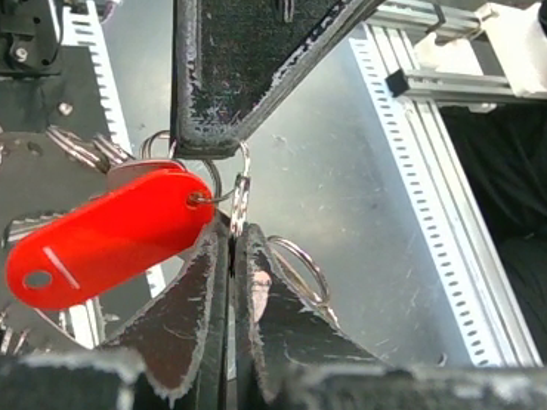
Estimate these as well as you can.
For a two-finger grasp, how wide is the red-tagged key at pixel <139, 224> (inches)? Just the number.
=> 0.8
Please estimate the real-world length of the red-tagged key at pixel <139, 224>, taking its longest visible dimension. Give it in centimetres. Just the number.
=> 5.4
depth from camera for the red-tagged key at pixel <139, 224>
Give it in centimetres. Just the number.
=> 14.6
